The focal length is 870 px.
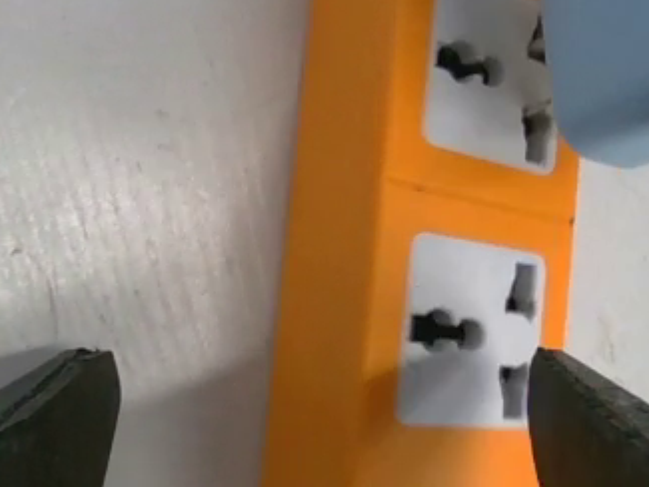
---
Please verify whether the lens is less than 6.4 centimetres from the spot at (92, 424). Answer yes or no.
no

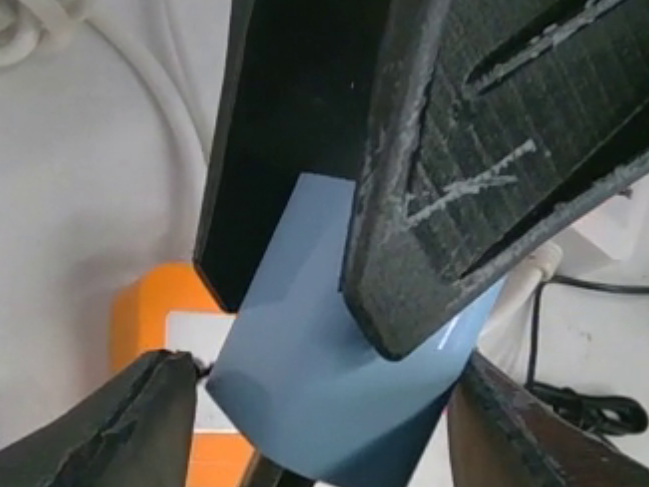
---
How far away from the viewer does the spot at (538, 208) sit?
12.0 centimetres

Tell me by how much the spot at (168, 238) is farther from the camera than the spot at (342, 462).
15.7 centimetres

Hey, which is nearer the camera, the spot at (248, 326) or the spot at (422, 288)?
the spot at (422, 288)

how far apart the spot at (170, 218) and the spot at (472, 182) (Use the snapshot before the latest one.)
5.6 centimetres

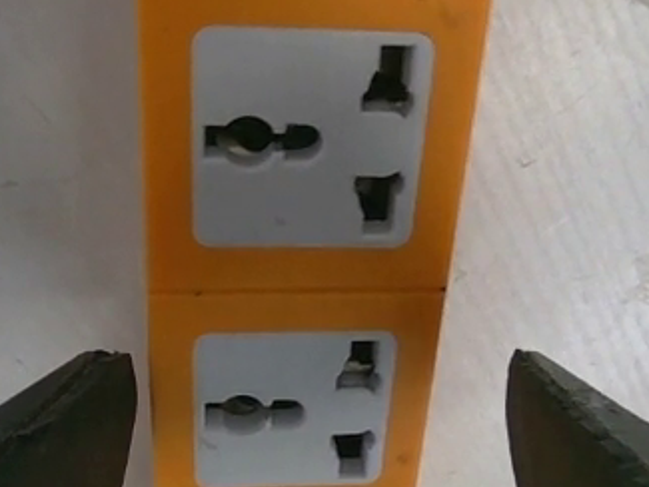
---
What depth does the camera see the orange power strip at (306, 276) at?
13.5 centimetres

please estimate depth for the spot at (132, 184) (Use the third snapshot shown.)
15.8 centimetres

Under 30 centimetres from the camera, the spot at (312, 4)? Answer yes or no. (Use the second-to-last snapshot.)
yes

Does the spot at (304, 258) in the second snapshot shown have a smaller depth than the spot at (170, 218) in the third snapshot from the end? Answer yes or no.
yes

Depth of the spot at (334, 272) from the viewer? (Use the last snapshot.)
13.5 centimetres

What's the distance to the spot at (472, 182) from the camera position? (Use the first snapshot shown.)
16.0 centimetres

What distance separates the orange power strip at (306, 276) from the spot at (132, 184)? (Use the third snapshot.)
4.3 centimetres

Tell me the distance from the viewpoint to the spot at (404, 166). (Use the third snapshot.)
12.8 centimetres

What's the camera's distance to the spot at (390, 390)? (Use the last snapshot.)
14.7 centimetres

